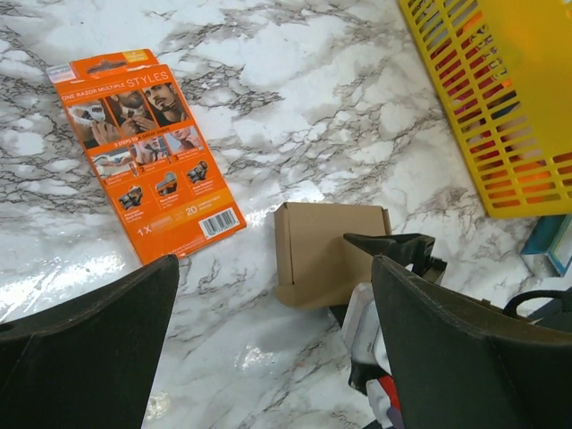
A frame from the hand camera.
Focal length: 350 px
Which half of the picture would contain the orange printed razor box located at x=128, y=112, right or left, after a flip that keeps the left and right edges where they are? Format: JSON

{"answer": "left"}

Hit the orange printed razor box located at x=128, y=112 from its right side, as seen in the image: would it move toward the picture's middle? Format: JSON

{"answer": "no"}

